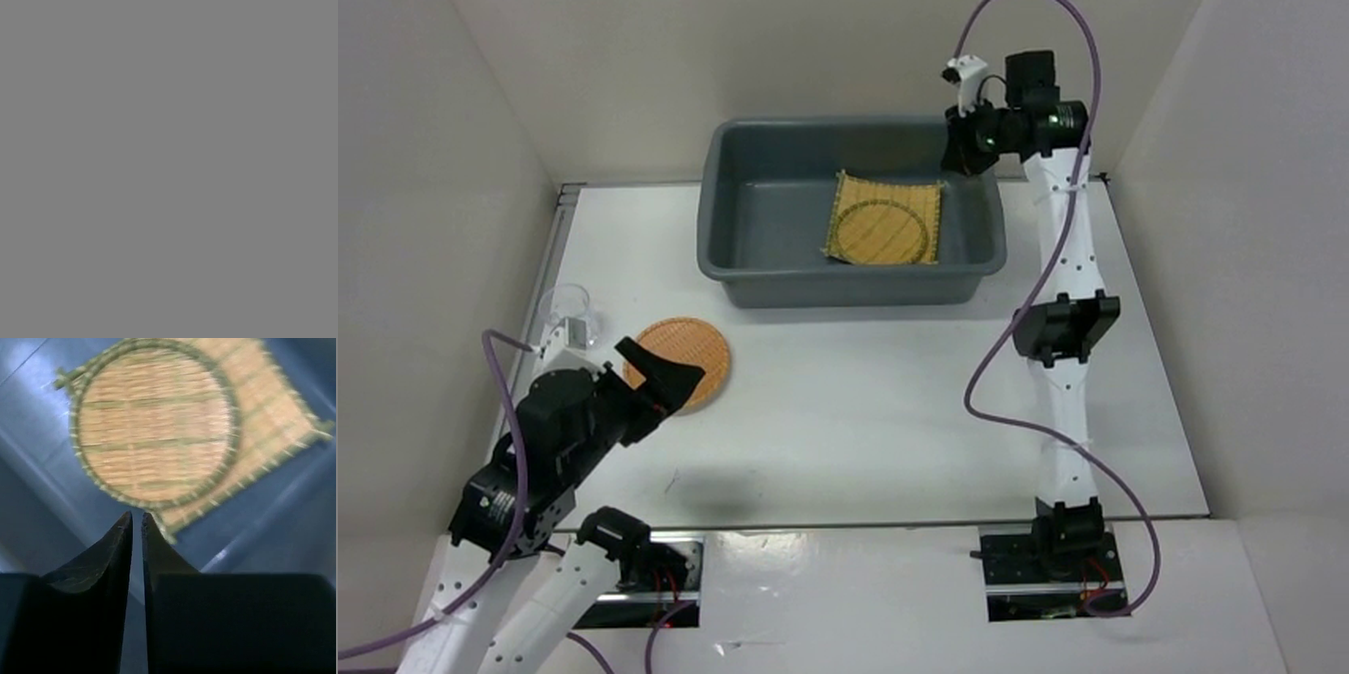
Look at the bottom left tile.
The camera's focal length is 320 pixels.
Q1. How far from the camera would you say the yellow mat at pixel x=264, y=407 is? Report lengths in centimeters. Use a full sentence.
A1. In this image, the depth of the yellow mat at pixel x=264, y=407 is roughly 35.6 centimeters.

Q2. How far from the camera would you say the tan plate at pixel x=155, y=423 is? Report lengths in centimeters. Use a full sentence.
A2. In this image, the depth of the tan plate at pixel x=155, y=423 is roughly 35.9 centimeters.

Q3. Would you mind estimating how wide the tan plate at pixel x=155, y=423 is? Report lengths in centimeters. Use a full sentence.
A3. Width-wise, the tan plate at pixel x=155, y=423 comes in at 18.6 centimeters.

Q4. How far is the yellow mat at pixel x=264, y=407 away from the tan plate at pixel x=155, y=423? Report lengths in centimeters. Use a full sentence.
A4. Measured point to point, the yellow mat at pixel x=264, y=407 and the tan plate at pixel x=155, y=423 are 12.4 centimeters apart.

